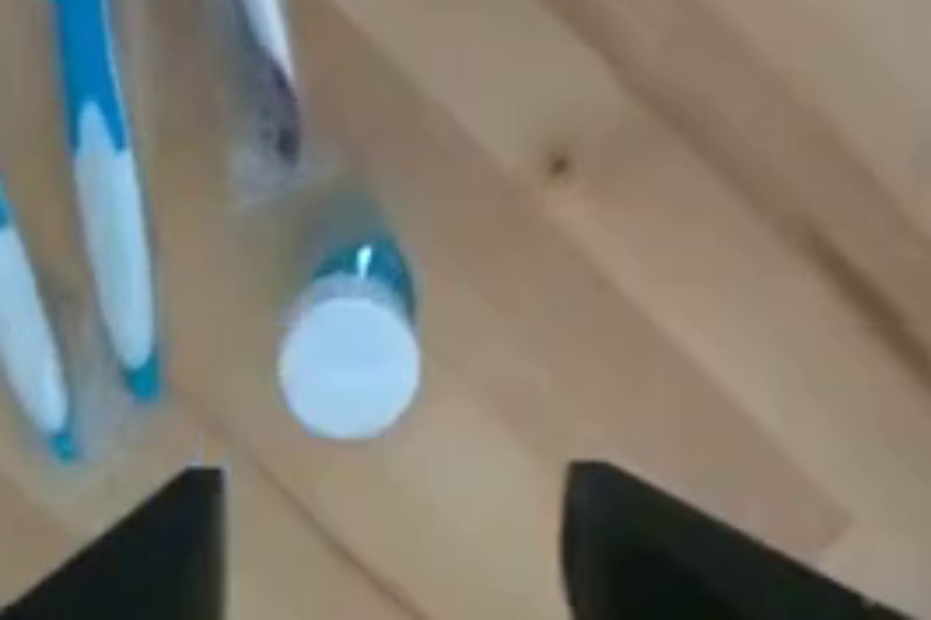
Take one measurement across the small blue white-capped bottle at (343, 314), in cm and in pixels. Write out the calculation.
Actual size ~ 1.9 cm
Opposite edges: (293, 307), (414, 325)
Apparent size = sqrt((414 - 293)**2 + (325 - 307)**2) = 122 px
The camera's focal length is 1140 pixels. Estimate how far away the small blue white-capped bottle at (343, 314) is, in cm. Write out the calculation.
Depth = focal length * actual size / apparent size = 1140 * 1.9 / 122 = 17.8 cm
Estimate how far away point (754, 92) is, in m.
0.261
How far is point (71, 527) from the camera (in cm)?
28.4
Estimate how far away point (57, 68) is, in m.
0.250
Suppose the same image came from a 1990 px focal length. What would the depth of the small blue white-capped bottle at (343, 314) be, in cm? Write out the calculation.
Depth = focal length * actual size / apparent size = 1990 * 1.9 / 122 = 31.0 cm
